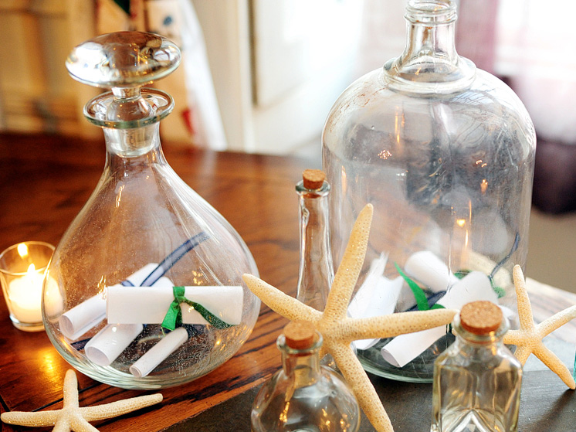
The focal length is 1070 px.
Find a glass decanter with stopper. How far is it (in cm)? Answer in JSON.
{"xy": [144, 242], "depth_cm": 76.7}
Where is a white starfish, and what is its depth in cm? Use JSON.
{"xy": [352, 327], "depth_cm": 69.9}
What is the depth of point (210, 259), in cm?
78.3
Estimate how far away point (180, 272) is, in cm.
78.2
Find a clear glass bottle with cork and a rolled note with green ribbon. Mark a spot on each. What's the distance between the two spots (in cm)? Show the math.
Clear glass bottle with cork: at (314, 241), depth ≈ 73.3 cm
Rolled note with green ribbon: at (176, 304), depth ≈ 76.7 cm
Gap across the image ≈ 11.0 cm
Depth gap = 76.7 − 73.3 = 3.4 cm
Total distance = √(gap across the image² + depth gap²) = √(11.0² + 3.4²) = 11.5 cm
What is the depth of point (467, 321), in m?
0.650
